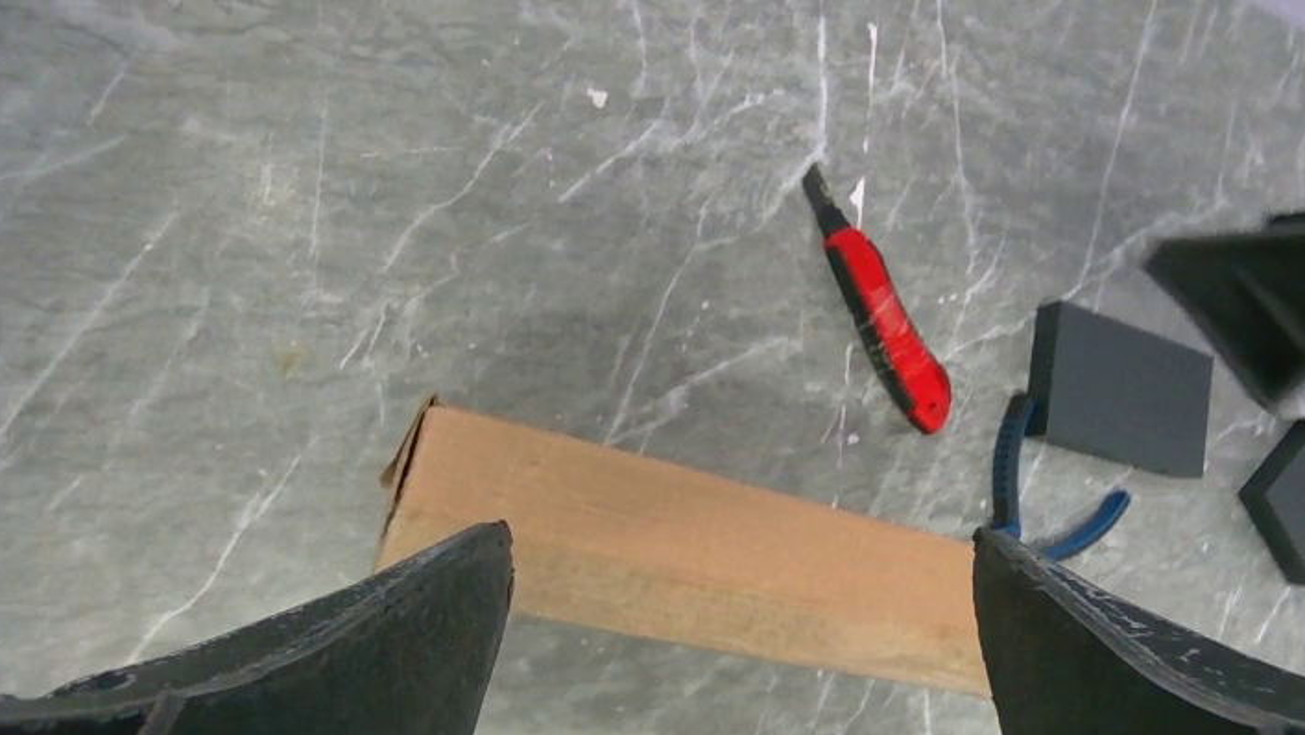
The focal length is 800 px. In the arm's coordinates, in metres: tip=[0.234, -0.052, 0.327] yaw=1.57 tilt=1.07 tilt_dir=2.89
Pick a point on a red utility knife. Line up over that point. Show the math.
Red utility knife: at (912, 373)
Spot straight below the gripper: (590, 543)
Error right in the picture: about 0.233 m
Error up in the picture: about 0.112 m
Picture right, in the arm's axes = (cos(yaw), sin(yaw)) = (cos(1.57), sin(1.57)) = (0.001, 1.000)
Picture up, in the arm's axes = (-sin(yaw), cos(yaw)) = (-1.000, 0.001)
Move = error right * picture right + error up * picture up = 0.233 * (0.001, 1.000) + 0.112 * (-1.000, 0.001) = (-0.112, 0.233) m
Target = tip + move = (0.234, -0.052) + (-0.112, 0.233) = (0.122, 0.181) m
Distance to move = sqrt((-0.112)^2 + 0.233^2) = 0.259 m
Lined up to begin with (within 0.02 m)? 0.259 >= 0.02, so no
